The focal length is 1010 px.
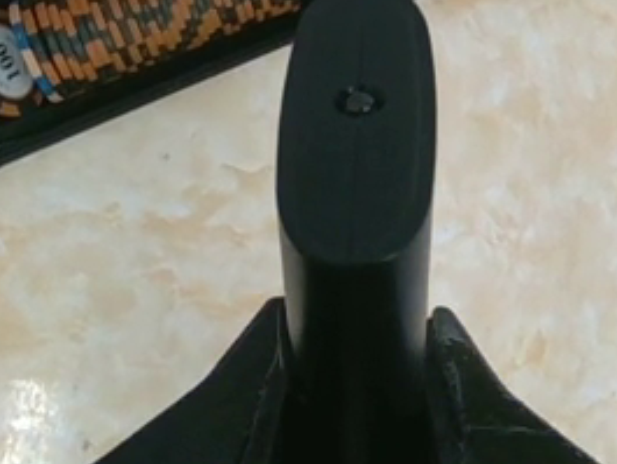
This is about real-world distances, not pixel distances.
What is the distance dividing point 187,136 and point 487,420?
350 millimetres

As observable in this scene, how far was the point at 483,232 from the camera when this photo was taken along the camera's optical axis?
0.55m

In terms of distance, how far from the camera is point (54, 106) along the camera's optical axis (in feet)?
1.23

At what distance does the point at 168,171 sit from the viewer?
1.424 feet

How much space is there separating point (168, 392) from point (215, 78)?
13.9 centimetres

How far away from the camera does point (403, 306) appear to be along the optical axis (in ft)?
0.33

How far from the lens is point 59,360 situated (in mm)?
400

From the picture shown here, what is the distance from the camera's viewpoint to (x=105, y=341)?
0.41 meters

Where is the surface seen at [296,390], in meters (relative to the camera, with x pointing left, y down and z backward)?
(0.001, 0.017, -0.112)

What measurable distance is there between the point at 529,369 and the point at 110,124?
284 mm

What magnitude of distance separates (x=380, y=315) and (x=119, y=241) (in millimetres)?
330

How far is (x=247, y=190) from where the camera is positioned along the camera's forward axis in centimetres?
45.8

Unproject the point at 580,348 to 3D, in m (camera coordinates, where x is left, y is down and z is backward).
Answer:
(-0.163, 0.069, -0.598)

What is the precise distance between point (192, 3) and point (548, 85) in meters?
0.27

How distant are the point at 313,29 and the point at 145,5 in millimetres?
293

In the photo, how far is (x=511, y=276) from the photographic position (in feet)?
1.85

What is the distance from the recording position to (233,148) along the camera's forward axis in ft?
1.49

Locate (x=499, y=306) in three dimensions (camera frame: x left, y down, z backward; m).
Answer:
(-0.106, 0.041, -0.557)
